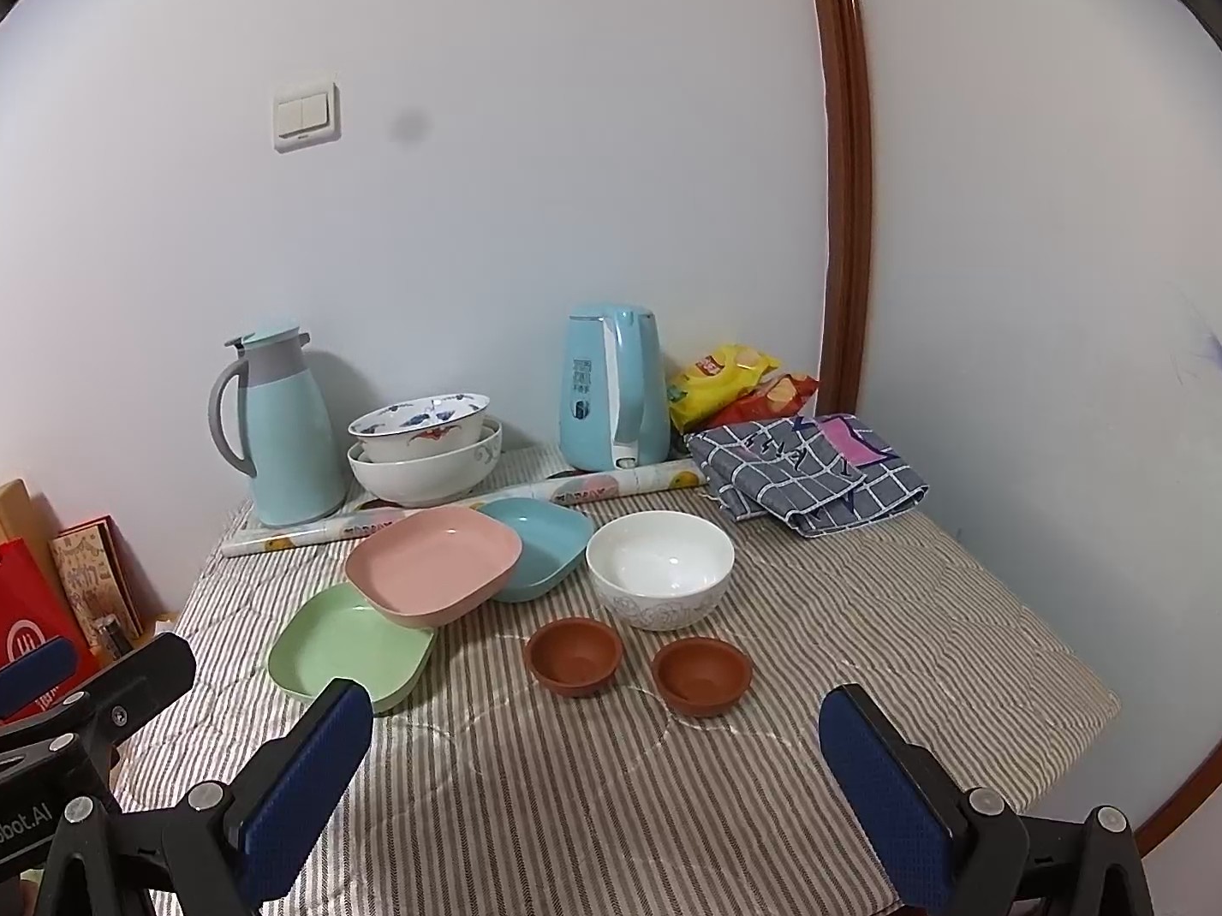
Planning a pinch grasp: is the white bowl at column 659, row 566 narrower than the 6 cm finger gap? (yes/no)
no
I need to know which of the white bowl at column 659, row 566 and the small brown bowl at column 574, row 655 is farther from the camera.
the white bowl
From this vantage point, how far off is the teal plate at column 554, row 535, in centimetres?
54.3 cm
